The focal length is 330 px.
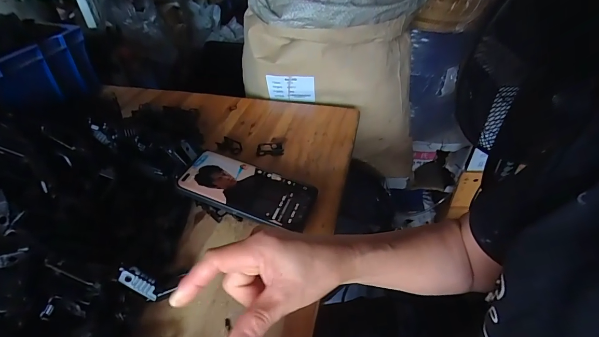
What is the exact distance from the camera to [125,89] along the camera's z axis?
0.670m

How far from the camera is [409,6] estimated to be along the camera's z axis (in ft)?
1.809

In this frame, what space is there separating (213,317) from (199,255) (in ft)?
0.247

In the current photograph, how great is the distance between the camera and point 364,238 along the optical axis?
0.309 meters

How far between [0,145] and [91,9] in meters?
0.778

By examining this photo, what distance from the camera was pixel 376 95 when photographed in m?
0.629

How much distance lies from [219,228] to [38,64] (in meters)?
0.419

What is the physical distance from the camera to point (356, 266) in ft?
0.894

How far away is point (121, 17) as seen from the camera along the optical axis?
1.058m

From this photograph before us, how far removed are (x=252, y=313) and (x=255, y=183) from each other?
0.666 ft

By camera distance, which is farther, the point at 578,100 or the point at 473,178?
the point at 473,178

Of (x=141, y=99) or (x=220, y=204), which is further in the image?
(x=141, y=99)

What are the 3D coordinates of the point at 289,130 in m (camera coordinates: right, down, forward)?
(-0.017, -0.063, 0.547)

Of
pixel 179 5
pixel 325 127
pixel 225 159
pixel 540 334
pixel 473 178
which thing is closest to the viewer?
pixel 540 334

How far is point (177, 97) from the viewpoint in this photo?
636 millimetres

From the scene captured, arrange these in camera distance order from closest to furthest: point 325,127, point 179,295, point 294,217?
point 179,295
point 294,217
point 325,127

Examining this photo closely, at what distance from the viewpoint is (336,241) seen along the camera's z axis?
28.1 centimetres

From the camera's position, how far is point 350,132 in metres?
0.536

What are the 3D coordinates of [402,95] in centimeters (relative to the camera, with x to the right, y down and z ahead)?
(21.0, -15.0, 67.1)

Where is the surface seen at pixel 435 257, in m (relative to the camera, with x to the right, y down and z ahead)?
(0.136, 0.089, 0.329)

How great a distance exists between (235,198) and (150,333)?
0.159 meters

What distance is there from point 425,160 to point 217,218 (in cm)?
76.8

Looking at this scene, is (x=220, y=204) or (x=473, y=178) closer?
(x=220, y=204)
